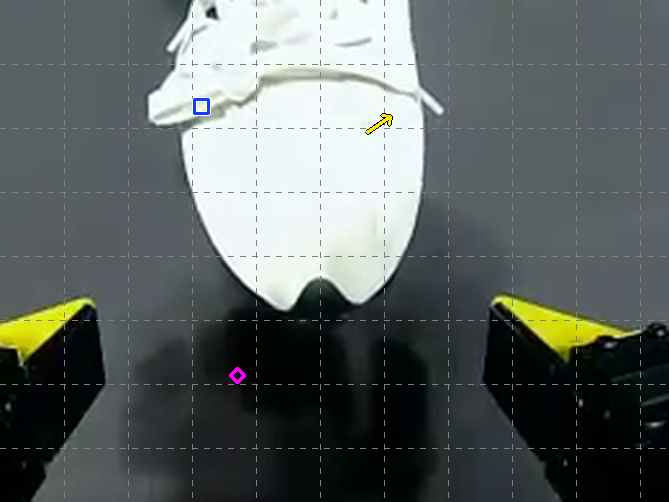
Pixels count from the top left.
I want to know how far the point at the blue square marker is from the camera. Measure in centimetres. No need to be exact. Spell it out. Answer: Nineteen centimetres
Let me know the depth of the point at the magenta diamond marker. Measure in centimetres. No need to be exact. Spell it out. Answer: Twenty-four centimetres
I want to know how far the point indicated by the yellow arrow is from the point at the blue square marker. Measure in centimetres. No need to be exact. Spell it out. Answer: Seven centimetres
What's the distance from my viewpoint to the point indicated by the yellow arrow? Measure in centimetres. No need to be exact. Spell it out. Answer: Nineteen centimetres
